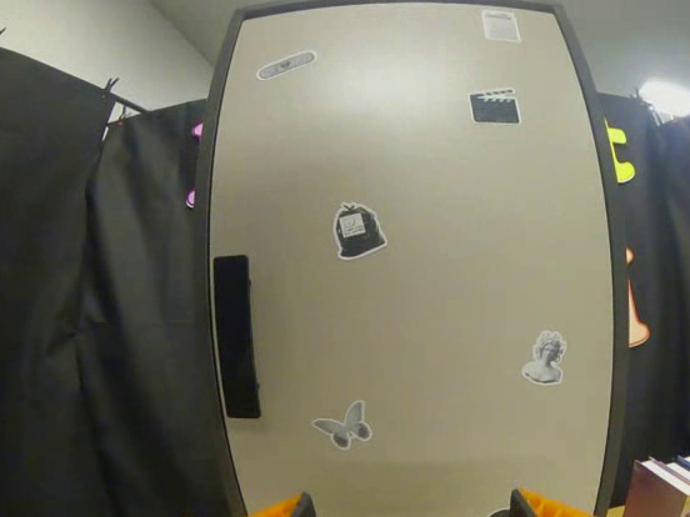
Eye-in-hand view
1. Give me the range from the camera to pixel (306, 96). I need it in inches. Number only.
14.2
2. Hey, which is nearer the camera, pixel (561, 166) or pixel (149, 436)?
pixel (561, 166)
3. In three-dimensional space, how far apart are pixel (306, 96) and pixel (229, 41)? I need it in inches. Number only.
6.1
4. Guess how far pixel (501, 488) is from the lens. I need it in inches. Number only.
11.1
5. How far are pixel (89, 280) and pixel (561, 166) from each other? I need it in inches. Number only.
50.0
